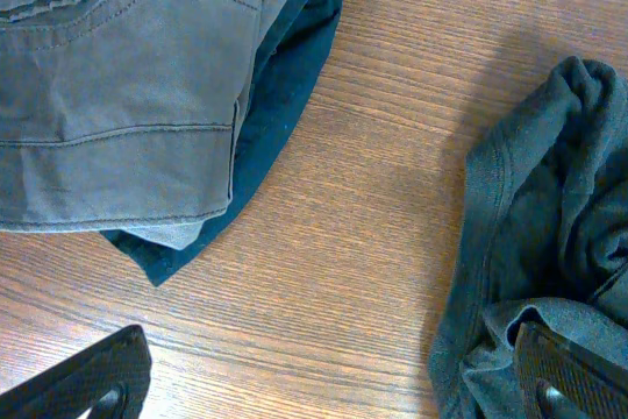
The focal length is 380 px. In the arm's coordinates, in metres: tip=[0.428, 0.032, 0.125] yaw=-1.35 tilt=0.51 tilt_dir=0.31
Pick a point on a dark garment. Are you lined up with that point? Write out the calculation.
Dark garment: at (293, 50)
Going straight down, the gripper lands at: (343, 278)
Error right in the image ~ -0.029 m
Error up in the image ~ 0.128 m
Image right, in the arm's axes = (cos(yaw), sin(yaw)) = (cos(-1.35), sin(-1.35)) = (0.219, -0.976)
Image up, in the arm's axes = (-sin(yaw), cos(yaw)) = (0.976, 0.219)
Move = error right * image right + error up * image up = -0.029 * (0.219, -0.976) + 0.128 * (0.976, 0.219) = (0.119, 0.056) m
Target = tip + move = (0.428, 0.032) + (0.119, 0.056) = (0.547, 0.088) m
Length of the move = sqrt(0.119**2 + 0.056**2) = 0.132 m
Lined up (within 0.02 m)? 0.132 >= 0.02, so no
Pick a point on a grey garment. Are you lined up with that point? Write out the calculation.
Grey garment: at (105, 80)
Going straight down, the gripper lands at: (343, 278)
Error right in the image ~ -0.091 m
Error up in the image ~ 0.086 m
Image right, in the arm's axes = (cos(yaw), sin(yaw)) = (cos(-1.35), sin(-1.35)) = (0.219, -0.976)
Image up, in the arm's axes = (-sin(yaw), cos(yaw)) = (0.976, 0.219)
Move = error right * image right + error up * image up = -0.091 * (0.219, -0.976) + 0.086 * (0.976, 0.219) = (0.064, 0.108) m
Target = tip + move = (0.428, 0.032) + (0.064, 0.108) = (0.492, 0.140) m
Length of the move = sqrt(0.064**2 + 0.108**2) = 0.126 m
Lined up (within 0.02 m)? 0.126 >= 0.02, so no
